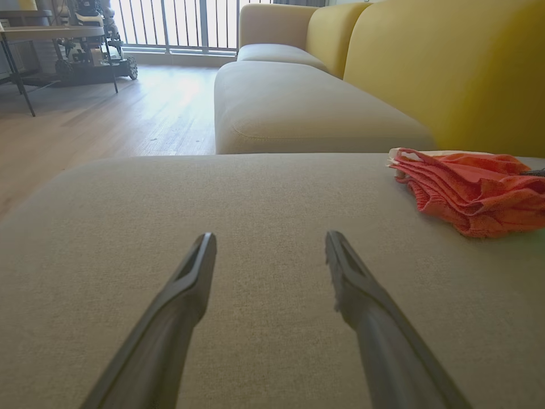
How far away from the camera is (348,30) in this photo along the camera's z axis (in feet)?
5.310

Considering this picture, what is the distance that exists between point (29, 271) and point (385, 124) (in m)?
0.764

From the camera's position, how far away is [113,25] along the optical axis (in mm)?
2472

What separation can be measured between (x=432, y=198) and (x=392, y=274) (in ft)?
0.369

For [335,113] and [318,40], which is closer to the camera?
[335,113]

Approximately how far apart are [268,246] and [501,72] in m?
0.728

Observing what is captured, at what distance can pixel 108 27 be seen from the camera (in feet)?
8.011

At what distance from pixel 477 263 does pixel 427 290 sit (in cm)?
7.0

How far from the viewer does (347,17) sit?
1.628 meters

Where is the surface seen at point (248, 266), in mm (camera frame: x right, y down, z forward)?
(-20, 54, 240)

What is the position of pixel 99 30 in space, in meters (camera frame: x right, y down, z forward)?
(-1.215, -1.223, 1.926)

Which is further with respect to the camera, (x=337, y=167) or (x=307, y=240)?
(x=337, y=167)

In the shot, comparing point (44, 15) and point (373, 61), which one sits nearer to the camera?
point (373, 61)

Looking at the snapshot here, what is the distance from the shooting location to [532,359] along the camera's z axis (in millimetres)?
188

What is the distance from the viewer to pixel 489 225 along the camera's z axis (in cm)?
27.4

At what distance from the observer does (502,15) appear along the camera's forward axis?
622 millimetres

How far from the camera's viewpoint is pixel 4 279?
22.5cm

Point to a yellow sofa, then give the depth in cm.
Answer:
(473, 69), 68.2 cm
